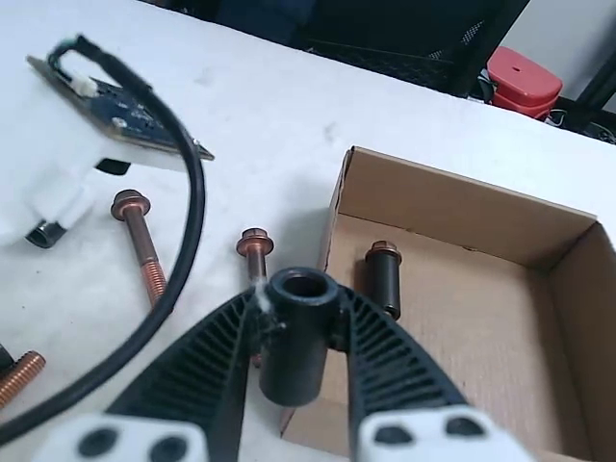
Who's farther from the camera here, the surface at (462, 78) or the box at (463, 208)?
Answer: the surface at (462, 78)
Let me check the distance from the surface at (173, 29) to the surface at (219, 126). Report lengths in mm. Roughly is fine.
Answer: 152 mm
From the viewpoint of this shot, is the surface at (345, 222) under 600 mm away? True or false?
Answer: true
the surface at (219, 126) vs the surface at (191, 40), which is further away
Answer: the surface at (191, 40)
how far away is the surface at (173, 29) from the camera in this shot
Report lengths in mm. Roughly is fine.
Answer: 400 mm
Less than 3000 mm from the camera: is that where the surface at (512, 89) is? True or false?
Answer: true
